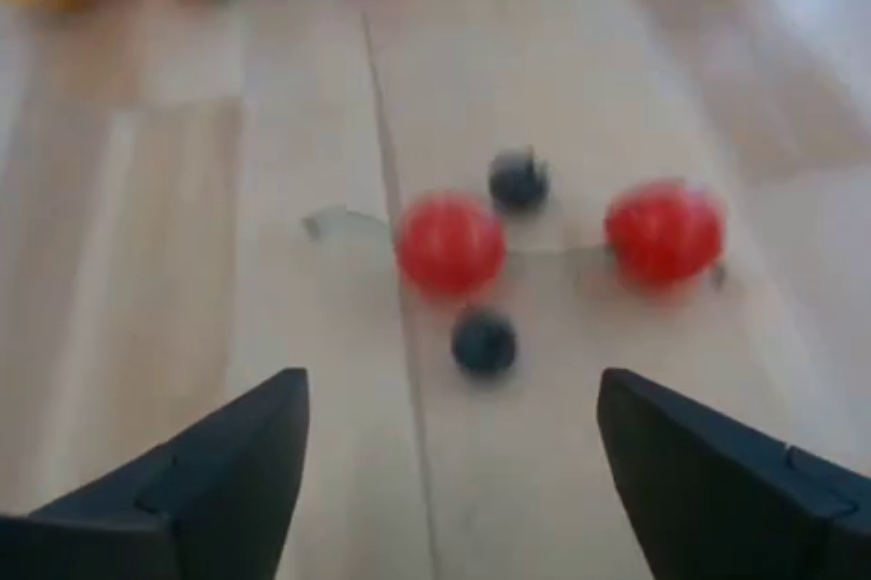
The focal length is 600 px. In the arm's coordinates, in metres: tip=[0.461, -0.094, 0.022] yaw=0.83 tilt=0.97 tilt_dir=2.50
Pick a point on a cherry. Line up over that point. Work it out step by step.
Cherry: pixel (449, 230)
Where the gripper would land: (475, 454)
Gap right in the picture ≈ -0.002 m
Gap up in the picture ≈ 0.045 m
Picture right, in the arm's axes = (cos(yaw), sin(yaw)) = (cos(0.83), sin(0.83)) = (0.675, 0.738)
Picture up, in the arm's axes = (-sin(yaw), cos(yaw)) = (-0.738, 0.675)
Move = gap right * picture right + gap up * picture up = -0.002 * (0.675, 0.738) + 0.045 * (-0.738, 0.675) = (-0.035, 0.029) m
Goal = tip + move = (0.461, -0.094) + (-0.035, 0.029) = (0.426, -0.065) m
Distance to move = sqrt((-0.035)^2 + 0.029^2) = 0.045 m
Lined up already (within 0.02 m)? 0.045 >= 0.02, so no
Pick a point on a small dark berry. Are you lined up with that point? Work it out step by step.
Small dark berry: pixel (486, 338)
Where the gripper would land: (475, 454)
Gap right in the picture ≈ 0.005 m
Gap up in the picture ≈ 0.025 m
Picture right, in the arm's axes = (cos(yaw), sin(yaw)) = (cos(0.83), sin(0.83)) = (0.675, 0.738)
Picture up, in the arm's axes = (-sin(yaw), cos(yaw)) = (-0.738, 0.675)
Move = gap right * picture right + gap up * picture up = 0.005 * (0.675, 0.738) + 0.025 * (-0.738, 0.675) = (-0.015, 0.021) m
Goal = tip + move = (0.461, -0.094) + (-0.015, 0.021) = (0.446, -0.073) m
Distance to move = sqrt((-0.015)^2 + 0.021^2) = 0.026 m
Lined up (within 0.02 m)? 0.026 >= 0.02, so no
